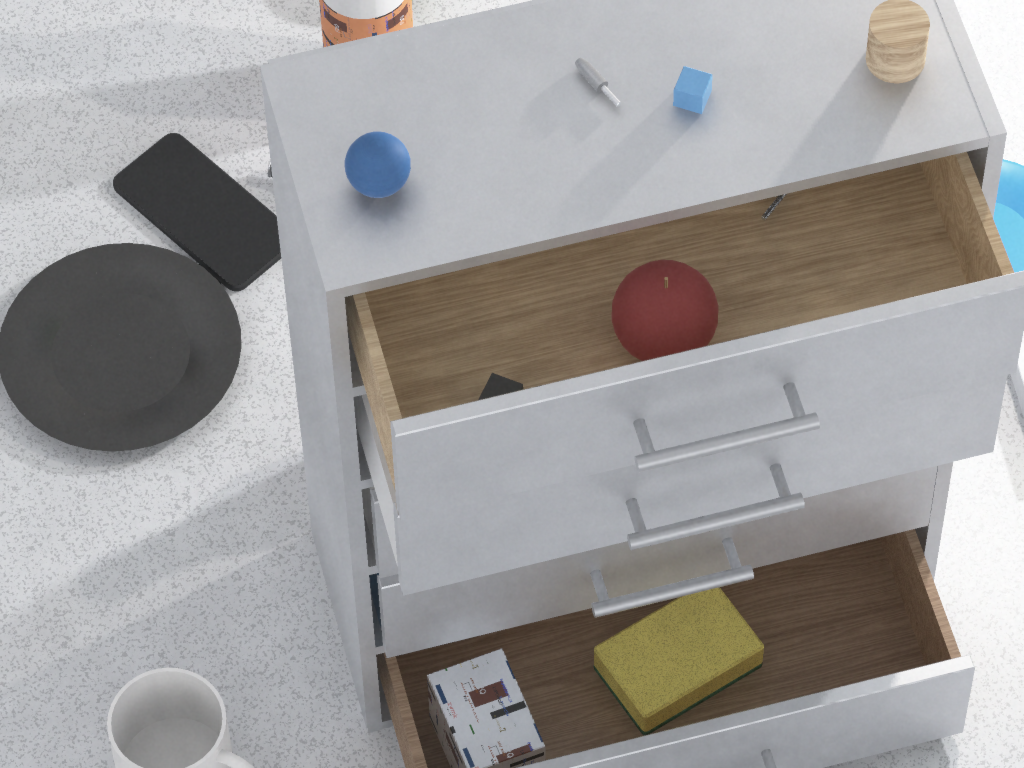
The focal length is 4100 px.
The camera is separated from the plate at (119, 347) by 11.0 feet.
The plug at (595, 79) and the phone at (202, 211) differ in depth, and the closer of them is the plug.
In this image, the depth of the spot at pixel (481, 373) is roughly 9.0 feet.
Between the spot at pixel (606, 373) and the spot at pixel (381, 27), the greater distance from the camera belongs to the spot at pixel (381, 27).
The spot at pixel (779, 608) appears at a camera distance of 10.5 feet.
